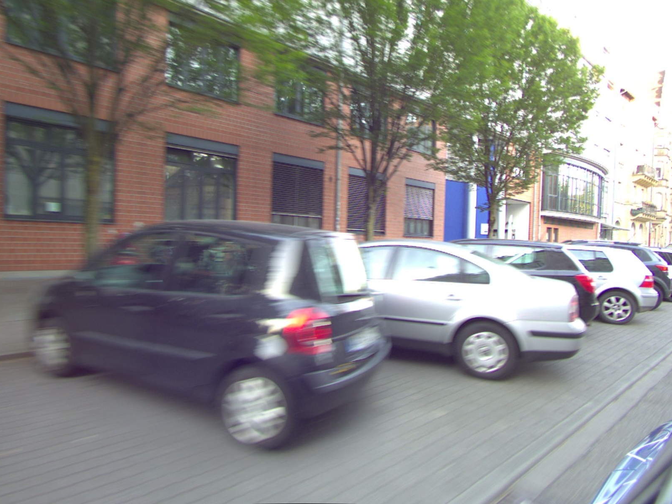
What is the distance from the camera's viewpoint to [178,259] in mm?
3350

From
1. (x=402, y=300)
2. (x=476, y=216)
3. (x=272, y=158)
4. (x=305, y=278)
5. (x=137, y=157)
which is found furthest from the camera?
(x=476, y=216)

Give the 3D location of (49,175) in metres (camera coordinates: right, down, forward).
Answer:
(-6.80, -1.75, 9.41)

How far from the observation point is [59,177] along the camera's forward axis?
958 cm

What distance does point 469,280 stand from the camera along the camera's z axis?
4.81 metres

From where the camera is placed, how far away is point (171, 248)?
11.1 ft

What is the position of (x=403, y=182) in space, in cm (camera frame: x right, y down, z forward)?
(296, -294, 1860)

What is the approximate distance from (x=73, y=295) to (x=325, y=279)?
2.47m

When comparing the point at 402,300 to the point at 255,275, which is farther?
the point at 402,300

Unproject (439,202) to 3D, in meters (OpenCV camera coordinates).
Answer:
(4.95, -2.30, 20.56)

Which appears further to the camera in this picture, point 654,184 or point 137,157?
point 654,184

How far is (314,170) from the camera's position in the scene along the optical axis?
597 inches

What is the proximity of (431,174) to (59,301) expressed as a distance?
59.7 ft

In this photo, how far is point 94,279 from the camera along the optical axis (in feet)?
11.9

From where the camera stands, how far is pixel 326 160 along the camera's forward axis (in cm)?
1539

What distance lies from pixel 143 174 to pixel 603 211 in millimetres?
37322

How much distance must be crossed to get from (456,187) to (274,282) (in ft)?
71.9

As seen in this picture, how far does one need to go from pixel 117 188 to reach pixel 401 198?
38.6 ft

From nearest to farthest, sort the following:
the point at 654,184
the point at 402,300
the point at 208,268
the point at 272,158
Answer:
the point at 208,268 → the point at 402,300 → the point at 272,158 → the point at 654,184

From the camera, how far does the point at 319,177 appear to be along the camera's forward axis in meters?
15.3

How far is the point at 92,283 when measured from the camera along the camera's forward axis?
3587mm

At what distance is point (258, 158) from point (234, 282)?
10891 mm

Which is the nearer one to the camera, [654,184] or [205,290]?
[205,290]
